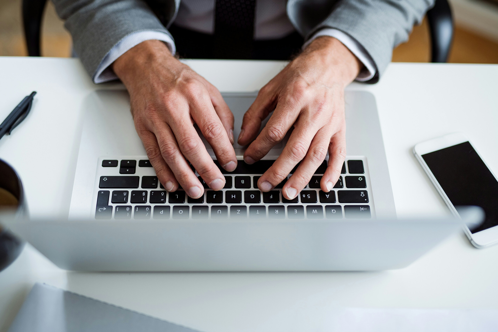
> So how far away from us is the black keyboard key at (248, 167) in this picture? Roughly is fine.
Somewhere near 402 mm.
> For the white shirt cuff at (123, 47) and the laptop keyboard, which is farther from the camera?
That's the white shirt cuff.
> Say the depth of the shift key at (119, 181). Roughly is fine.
That's 386 mm.
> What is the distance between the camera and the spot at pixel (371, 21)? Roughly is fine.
470 mm, roughly.
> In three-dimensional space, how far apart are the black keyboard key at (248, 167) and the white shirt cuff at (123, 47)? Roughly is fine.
The distance is about 205 mm.
